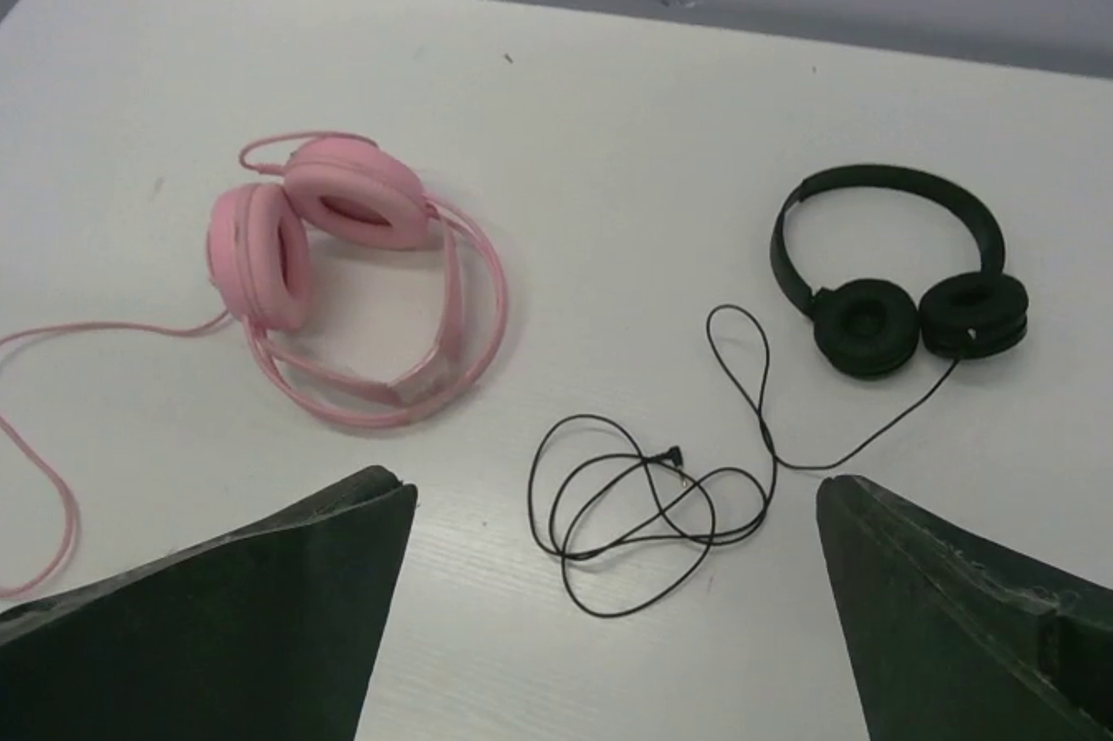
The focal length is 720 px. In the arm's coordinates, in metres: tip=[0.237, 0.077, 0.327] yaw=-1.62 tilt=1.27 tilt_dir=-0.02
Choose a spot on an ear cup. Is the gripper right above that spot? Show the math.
Ear cup: pixel (864, 312)
Where the gripper would land: (655, 619)
Offset right in the picture ≈ 0.148 m
Offset up in the picture ≈ 0.202 m
Picture right, in the arm's axes = (cos(yaw), sin(yaw)) = (cos(-1.62), sin(-1.62)) = (-0.049, -0.999)
Picture up, in the arm's axes = (-sin(yaw), cos(yaw)) = (0.999, -0.049)
Move = offset right × picture right + offset up × picture up = 0.148 × (-0.049, -0.999) + 0.202 × (0.999, -0.049) = (0.195, -0.158) m
New position = tip + move = (0.237, 0.077) + (0.195, -0.158) = (0.432, -0.081) m
Distance to move = √(0.195² + (-0.158)²) = 0.251 m
Lined up (within 0.02 m)? 0.251 ≥ 0.02, so no
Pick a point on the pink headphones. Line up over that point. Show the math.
Pink headphones: pixel (349, 190)
Where the gripper would land: (655, 619)
Offset right in the picture ≈ -0.205 m
Offset up in the picture ≈ 0.273 m
Picture right, in the arm's axes = (cos(yaw), sin(yaw)) = (cos(-1.62), sin(-1.62)) = (-0.049, -0.999)
Picture up, in the arm's axes = (-sin(yaw), cos(yaw)) = (0.999, -0.049)
Move = offset right × picture right + offset up × picture up = -0.205 × (-0.049, -0.999) + 0.273 × (0.999, -0.049) = (0.283, 0.191) m
New position = tip + move = (0.237, 0.077) + (0.283, 0.191) = (0.520, 0.268) m
Distance to move = √(0.283² + 0.191²) = 0.341 m
Lined up before moving (within 0.02 m)? 0.341 ≥ 0.02, so no
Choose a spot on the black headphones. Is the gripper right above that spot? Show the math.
Black headphones: pixel (966, 320)
Where the gripper would land: (655, 619)
Offset right in the picture ≈ 0.206 m
Offset up in the picture ≈ 0.181 m
Picture right, in the arm's axes = (cos(yaw), sin(yaw)) = (cos(-1.62), sin(-1.62)) = (-0.049, -0.999)
Picture up, in the arm's axes = (-sin(yaw), cos(yaw)) = (0.999, -0.049)
Move = offset right × picture right + offset up × picture up = 0.206 × (-0.049, -0.999) + 0.181 × (0.999, -0.049) = (0.171, -0.215) m
New position = tip + move = (0.237, 0.077) + (0.171, -0.215) = (0.408, -0.138) m
Distance to move = √(0.171² + (-0.215)²) = 0.275 m
Lined up (within 0.02 m)? 0.275 ≥ 0.02, so no
